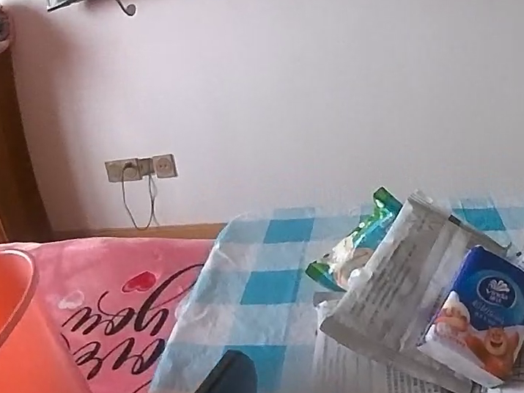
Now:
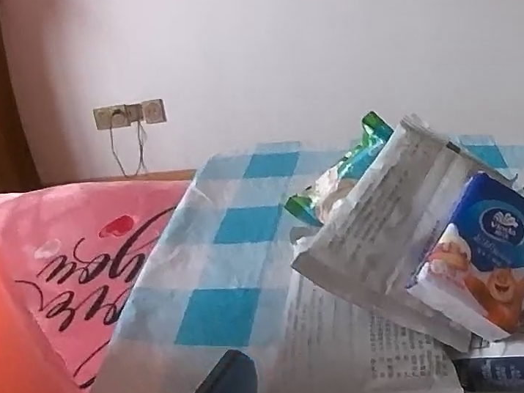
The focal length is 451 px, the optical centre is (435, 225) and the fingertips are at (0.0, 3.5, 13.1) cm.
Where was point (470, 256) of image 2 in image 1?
[469, 318]
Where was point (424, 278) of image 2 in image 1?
[431, 338]
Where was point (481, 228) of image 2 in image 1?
[478, 294]
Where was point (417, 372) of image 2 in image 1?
out of view
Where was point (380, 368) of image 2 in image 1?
out of view
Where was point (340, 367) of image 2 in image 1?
out of view
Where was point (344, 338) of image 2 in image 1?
[365, 388]
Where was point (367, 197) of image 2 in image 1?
[382, 268]
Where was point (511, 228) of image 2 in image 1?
[504, 293]
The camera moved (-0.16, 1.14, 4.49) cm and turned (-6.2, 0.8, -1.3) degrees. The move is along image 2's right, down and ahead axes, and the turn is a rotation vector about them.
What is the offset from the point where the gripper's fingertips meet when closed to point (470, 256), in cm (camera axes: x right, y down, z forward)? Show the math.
Same point in image 1: (469, 318)
Lens distortion: too large to triangulate
Estimated depth ≈ 21.3 cm
Right of the camera = (x - centre x) × depth / focal length = (470 - 435) × 21.3 / 451 = 1.7 cm
Down from the camera = (y - centre y) × depth / focal length = (256 - 225) × 21.3 / 451 = 1.5 cm
From the fingertips = (right, down, depth) - fingertips = (1.7, 1.5, 21.3) - (0.0, 3.5, 13.1) = (1.7, -2.0, 8.2) cm
Between the fingers? no
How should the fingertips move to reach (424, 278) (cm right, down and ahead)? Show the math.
Same point in image 1: (431, 338)
Lens distortion: small
Without the rotation = (431, 338) rotated by (6.2, -0.8, 1.3) degrees = (423, 287)
Shift in y = 287 - 278 = 9 px, too small to triangulate
Estimated depth ≈ 20.4 cm
Right of the camera = (x - centre x) × depth / focal length = (424 - 435) × 20.4 / 451 = -0.5 cm
Down from the camera = (y - centre y) × depth / focal length = (278 - 225) × 20.4 / 451 = 2.4 cm
From the fingertips = (right, down, depth) - fingertips = (-0.5, 2.4, 20.4) - (0.0, 3.5, 13.1) = (-0.5, -1.1, 7.3) cm
Between the fingers? no
